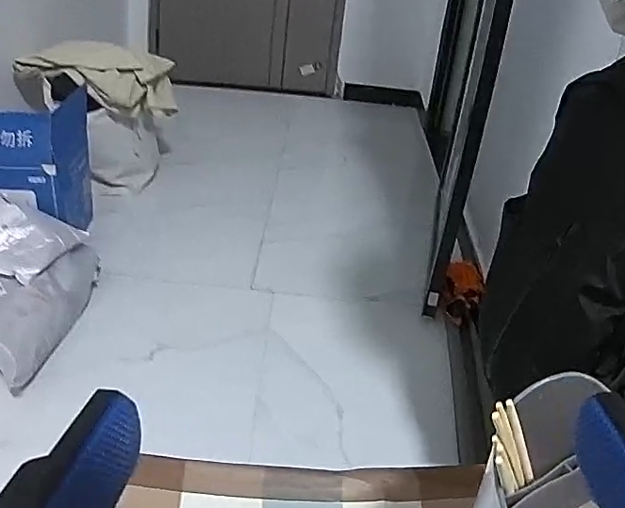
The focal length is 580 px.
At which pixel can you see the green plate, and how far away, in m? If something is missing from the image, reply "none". none
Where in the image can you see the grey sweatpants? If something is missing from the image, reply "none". none
